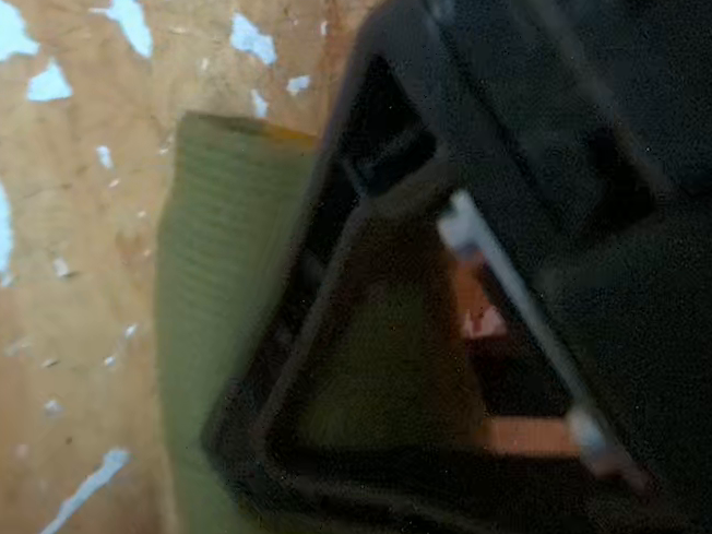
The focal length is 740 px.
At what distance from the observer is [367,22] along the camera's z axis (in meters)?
0.059

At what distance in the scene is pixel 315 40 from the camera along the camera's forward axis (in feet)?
0.461

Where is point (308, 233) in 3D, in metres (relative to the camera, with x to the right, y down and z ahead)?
(-0.005, -0.004, 0.078)

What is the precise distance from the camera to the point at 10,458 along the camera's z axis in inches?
5.16

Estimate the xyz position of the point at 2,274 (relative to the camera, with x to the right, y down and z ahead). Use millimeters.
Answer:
(-57, 0, 125)

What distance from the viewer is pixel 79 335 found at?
13.2cm

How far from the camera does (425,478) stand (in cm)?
9.4

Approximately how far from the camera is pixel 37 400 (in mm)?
131

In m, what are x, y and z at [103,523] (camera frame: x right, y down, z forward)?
(-0.045, 0.042, 0.141)

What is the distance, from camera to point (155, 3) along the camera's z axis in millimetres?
126

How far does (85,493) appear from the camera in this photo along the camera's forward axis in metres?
0.138

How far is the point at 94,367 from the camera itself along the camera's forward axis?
0.134m
